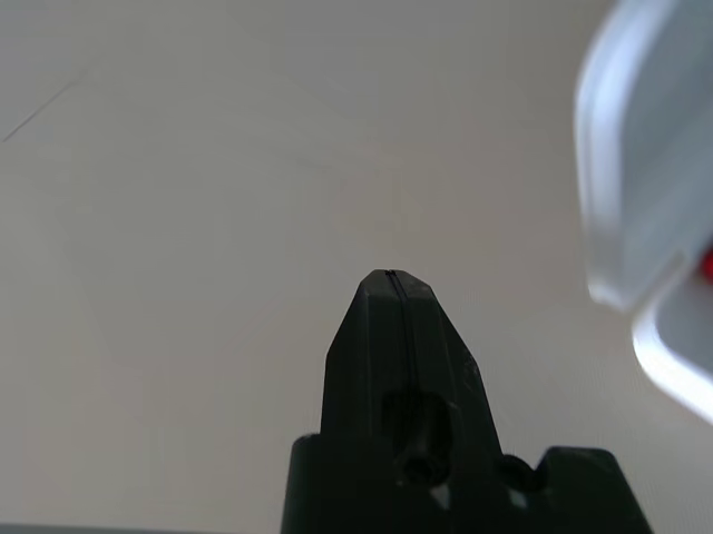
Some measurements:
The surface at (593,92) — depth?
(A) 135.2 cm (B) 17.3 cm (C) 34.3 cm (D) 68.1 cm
B
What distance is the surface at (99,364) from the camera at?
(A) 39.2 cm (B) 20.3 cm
B
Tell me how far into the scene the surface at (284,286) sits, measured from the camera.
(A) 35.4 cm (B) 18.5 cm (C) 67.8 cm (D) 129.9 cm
B
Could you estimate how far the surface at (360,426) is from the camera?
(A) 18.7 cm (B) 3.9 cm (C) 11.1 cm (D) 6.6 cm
D
